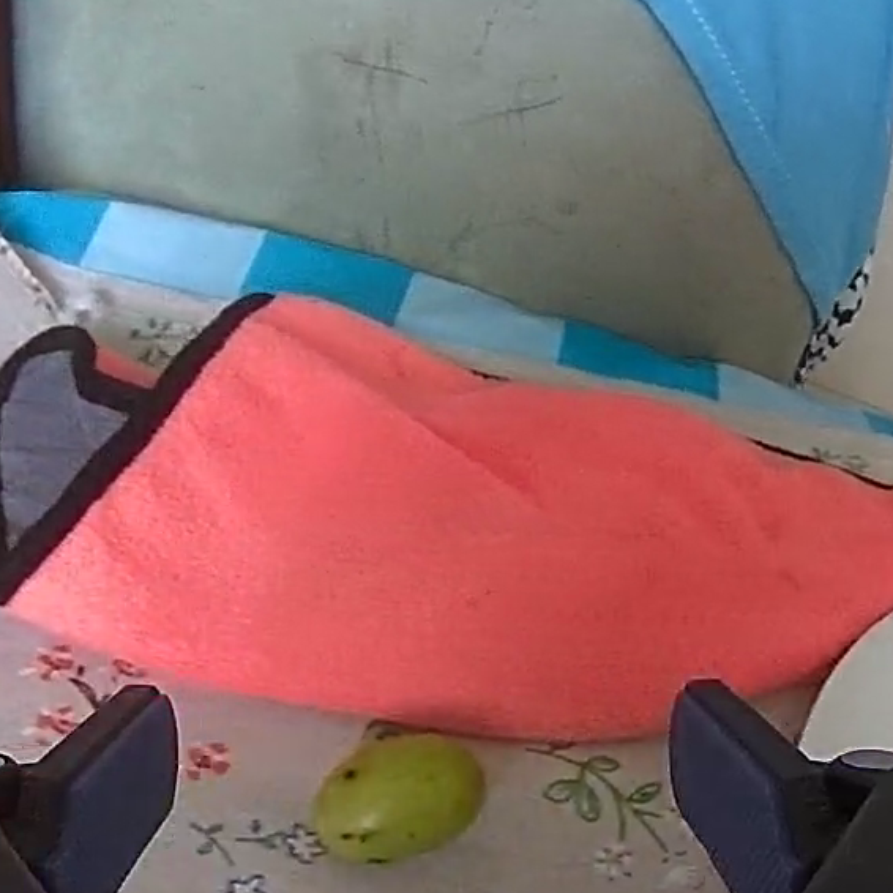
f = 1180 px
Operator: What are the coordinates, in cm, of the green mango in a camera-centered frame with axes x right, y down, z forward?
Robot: -0.8, 7.8, 24.0
